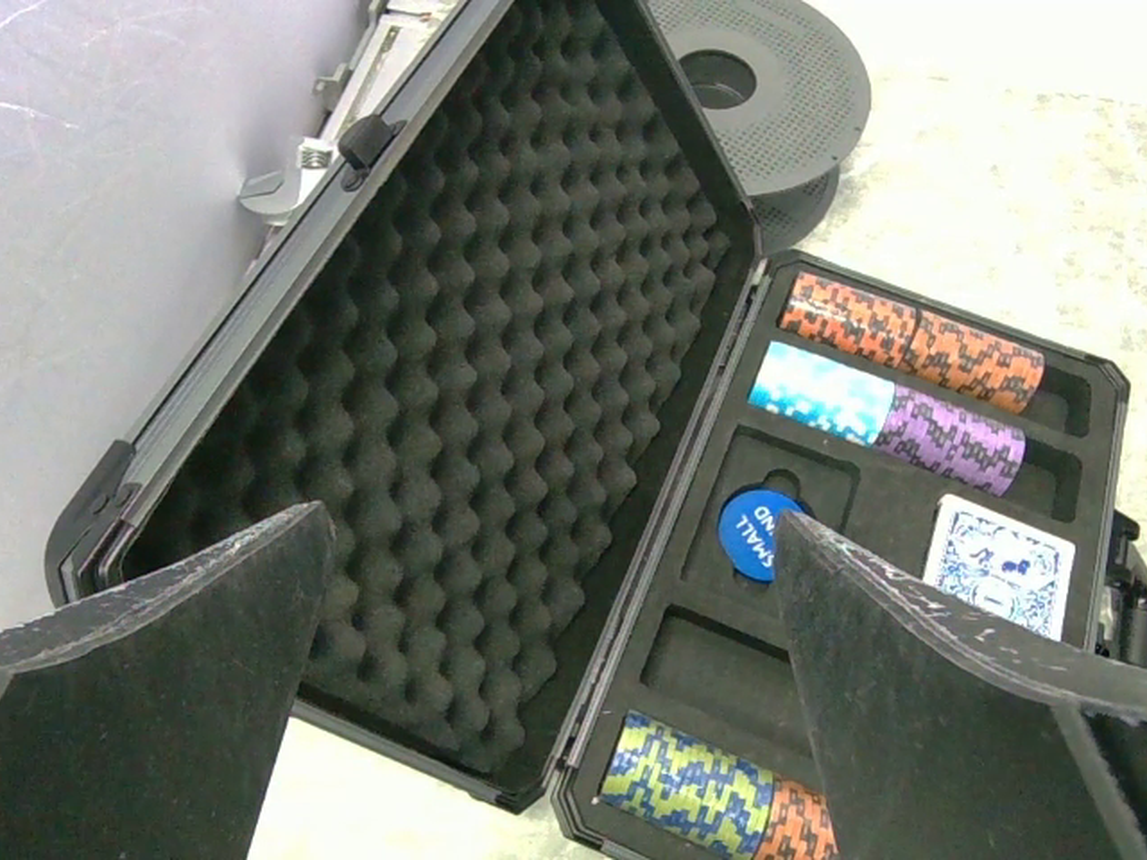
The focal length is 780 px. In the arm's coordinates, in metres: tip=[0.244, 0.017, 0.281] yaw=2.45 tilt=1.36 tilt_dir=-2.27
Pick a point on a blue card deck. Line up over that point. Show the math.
Blue card deck: pixel (1000, 565)
Spot straight below the gripper: (542, 696)
Error right in the picture ≈ 0.217 m
Error up in the picture ≈ 0.061 m
Picture right, in the arm's axes = (cos(yaw), sin(yaw)) = (cos(2.45), sin(2.45)) = (-0.770, 0.638)
Picture up, in the arm's axes = (-sin(yaw), cos(yaw)) = (-0.638, -0.770)
Move = error right · picture right + error up · picture up = 0.217 · (-0.770, 0.638) + 0.061 · (-0.638, -0.770) = (-0.206, 0.091) m
New position = tip + move = (0.244, 0.017) + (-0.206, 0.091) = (0.038, 0.108) m
Distance to move = √((-0.206)² + 0.091²) = 0.225 m
Already lined up (within 0.02 m)? 0.225 ≥ 0.02, so no
